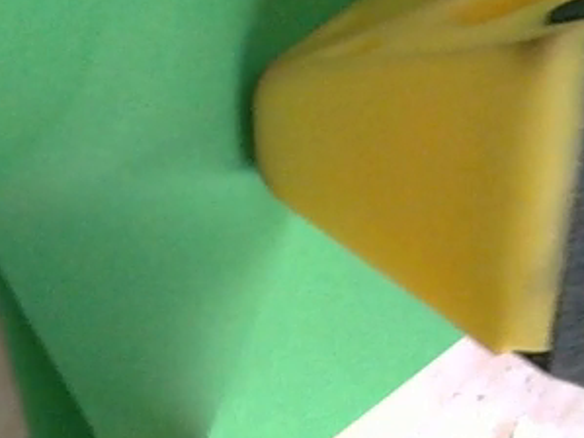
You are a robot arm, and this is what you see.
Input: Of the two, the sheet at 139,42 and point 502,419, which is closest to the camera?
Output: The sheet at 139,42
Input: At what distance from the camera does point 295,131 appear?
Output: 9 centimeters
Input: Depth estimate for point 551,219, please.
Output: 7 centimeters
